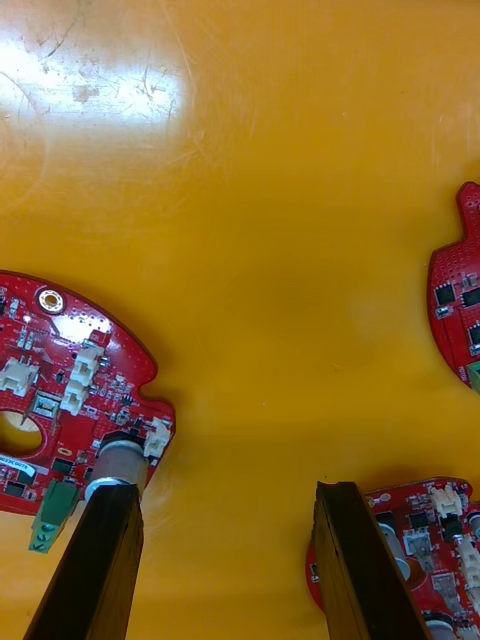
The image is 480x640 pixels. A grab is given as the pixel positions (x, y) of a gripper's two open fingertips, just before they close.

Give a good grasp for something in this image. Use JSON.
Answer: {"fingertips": [[6, 494], [100, 523]]}

